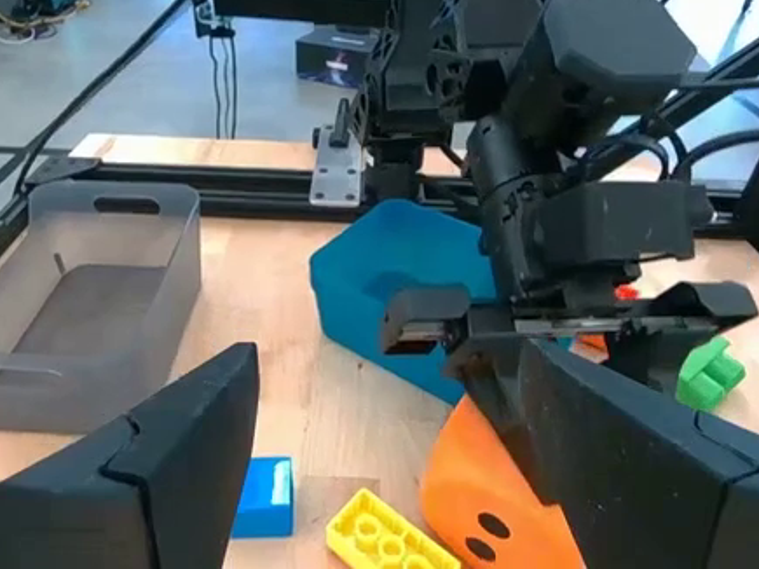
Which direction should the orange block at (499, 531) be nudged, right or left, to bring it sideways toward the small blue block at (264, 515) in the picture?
left

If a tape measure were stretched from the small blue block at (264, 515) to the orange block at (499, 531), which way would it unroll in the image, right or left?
right

